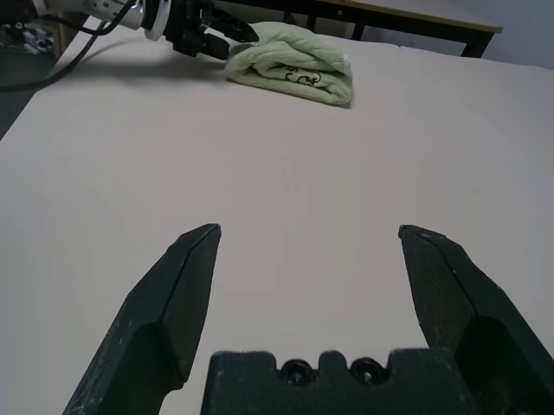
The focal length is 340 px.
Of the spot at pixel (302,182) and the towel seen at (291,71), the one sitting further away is the towel seen at (291,71).
